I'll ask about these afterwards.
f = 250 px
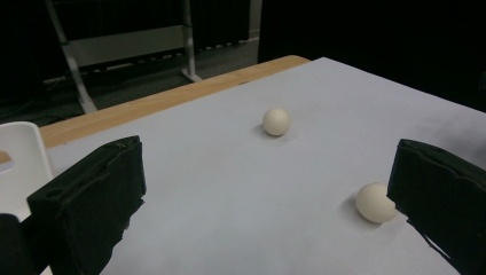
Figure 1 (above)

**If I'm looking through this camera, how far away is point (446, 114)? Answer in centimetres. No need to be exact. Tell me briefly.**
Close to 45 cm.

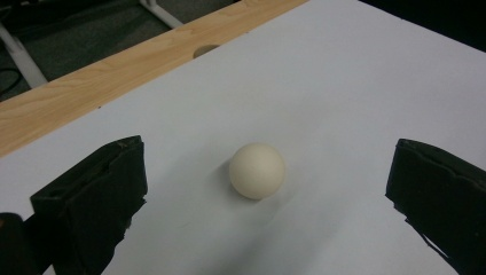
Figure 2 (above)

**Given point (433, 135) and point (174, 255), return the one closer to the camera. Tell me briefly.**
That would be point (174, 255).

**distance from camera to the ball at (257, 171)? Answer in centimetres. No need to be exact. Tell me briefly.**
16 cm from the camera.

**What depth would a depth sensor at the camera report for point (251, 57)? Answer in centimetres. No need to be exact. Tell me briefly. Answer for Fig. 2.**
I'd estimate 29 cm.

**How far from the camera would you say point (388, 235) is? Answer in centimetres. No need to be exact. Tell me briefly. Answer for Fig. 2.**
Roughly 18 cm.

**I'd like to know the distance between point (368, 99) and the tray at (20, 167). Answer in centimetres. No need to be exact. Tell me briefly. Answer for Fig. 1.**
The distance is about 52 cm.

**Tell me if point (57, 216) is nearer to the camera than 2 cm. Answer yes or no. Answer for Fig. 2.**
no

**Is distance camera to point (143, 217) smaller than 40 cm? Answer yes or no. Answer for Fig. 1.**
yes

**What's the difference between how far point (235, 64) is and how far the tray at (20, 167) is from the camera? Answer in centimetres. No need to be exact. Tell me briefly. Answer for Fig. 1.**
202 cm more distance.

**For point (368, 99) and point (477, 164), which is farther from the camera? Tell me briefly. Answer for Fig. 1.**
The more distant is point (368, 99).

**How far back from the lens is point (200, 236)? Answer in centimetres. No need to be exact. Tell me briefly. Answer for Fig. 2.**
Somewhere near 17 cm.

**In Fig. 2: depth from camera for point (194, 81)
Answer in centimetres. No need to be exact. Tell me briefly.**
26 cm.

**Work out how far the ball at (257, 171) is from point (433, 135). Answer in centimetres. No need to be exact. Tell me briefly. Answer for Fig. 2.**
Close to 19 cm.

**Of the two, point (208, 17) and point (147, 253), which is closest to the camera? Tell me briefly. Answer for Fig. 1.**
point (147, 253)

